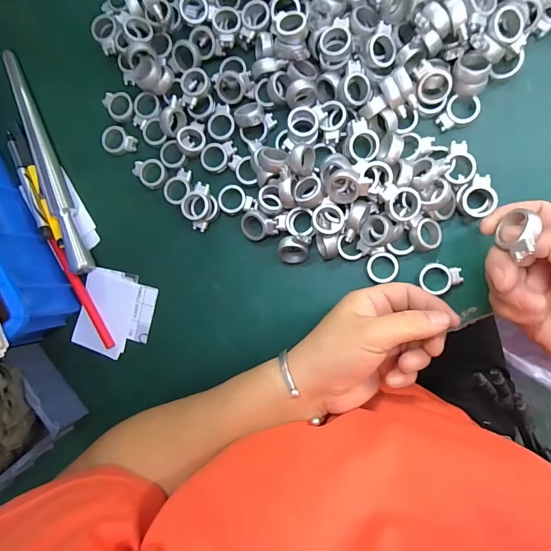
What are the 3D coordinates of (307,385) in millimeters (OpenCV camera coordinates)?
(22, 74, 245)

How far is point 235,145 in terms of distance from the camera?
0.33m

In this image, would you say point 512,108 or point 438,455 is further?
point 512,108

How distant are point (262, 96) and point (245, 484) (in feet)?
1.00

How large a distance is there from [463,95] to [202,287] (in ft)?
0.91

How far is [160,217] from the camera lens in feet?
1.13

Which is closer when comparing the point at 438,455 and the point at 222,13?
the point at 438,455

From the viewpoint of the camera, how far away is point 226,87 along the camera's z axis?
33.3cm

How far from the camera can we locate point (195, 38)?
0.33 metres

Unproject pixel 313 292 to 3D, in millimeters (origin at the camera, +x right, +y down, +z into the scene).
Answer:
(34, 15, 324)

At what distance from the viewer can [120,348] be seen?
357 mm

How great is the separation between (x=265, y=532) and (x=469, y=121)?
32.1 centimetres

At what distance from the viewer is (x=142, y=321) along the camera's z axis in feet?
1.16

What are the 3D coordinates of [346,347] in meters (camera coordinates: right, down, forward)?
(0.046, 0.047, 0.236)

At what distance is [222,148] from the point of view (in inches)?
13.01

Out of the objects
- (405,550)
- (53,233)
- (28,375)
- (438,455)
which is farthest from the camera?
(53,233)

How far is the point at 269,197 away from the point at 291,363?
0.493 feet

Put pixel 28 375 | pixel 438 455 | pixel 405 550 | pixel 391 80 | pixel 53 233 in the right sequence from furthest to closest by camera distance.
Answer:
pixel 53 233 → pixel 28 375 → pixel 391 80 → pixel 438 455 → pixel 405 550

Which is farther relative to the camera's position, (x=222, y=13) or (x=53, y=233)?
(x=53, y=233)

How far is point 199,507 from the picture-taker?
19.0cm

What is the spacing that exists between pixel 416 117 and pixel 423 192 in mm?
68

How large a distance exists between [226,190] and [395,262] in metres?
0.16

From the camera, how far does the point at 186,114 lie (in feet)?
1.11
